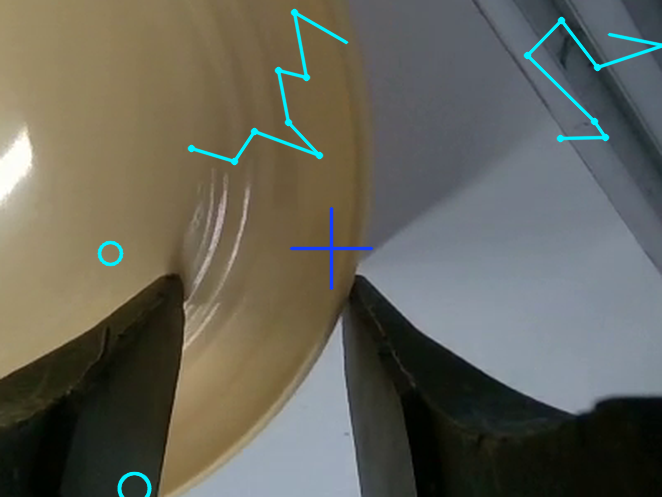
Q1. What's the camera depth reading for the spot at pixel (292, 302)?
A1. 15.2 centimeters

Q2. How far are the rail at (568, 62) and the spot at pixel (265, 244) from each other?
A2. 8.0 centimeters

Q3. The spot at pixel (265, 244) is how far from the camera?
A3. 14.6 centimeters

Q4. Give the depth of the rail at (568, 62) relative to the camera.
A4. 14.9 centimeters

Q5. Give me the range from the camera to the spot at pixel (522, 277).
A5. 17.6 centimeters

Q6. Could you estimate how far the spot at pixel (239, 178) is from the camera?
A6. 13.8 centimeters

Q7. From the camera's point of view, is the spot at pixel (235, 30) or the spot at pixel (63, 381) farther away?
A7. The spot at pixel (235, 30)

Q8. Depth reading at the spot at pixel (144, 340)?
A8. 10.4 centimeters

